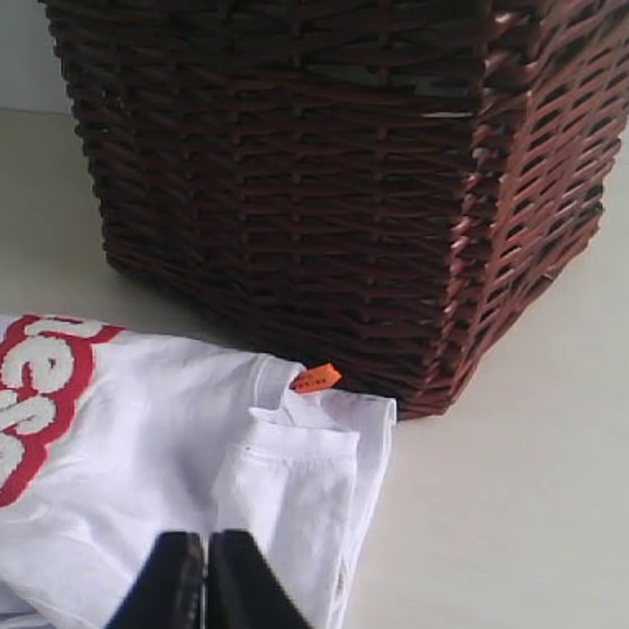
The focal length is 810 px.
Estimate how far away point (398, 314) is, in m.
0.42
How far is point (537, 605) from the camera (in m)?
0.39
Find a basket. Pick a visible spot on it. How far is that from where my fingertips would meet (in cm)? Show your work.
Where the fingertips would meet: at (212, 594), depth: about 12.0 cm
Basket: at (360, 180), depth: about 37.6 cm
Ahead = object depth - fingertip depth = 37.6 - 12.0 = 25.6 cm
Right of the fingertips: about 7.1 cm
Down from the fingertips: about -11.9 cm
Total distance = sqrt(ahead^2 + right^2 + down^2) = sqrt(25.6^2 + 7.1^2 + (-11.9)^2) = 29.1 cm
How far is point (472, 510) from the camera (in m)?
0.43
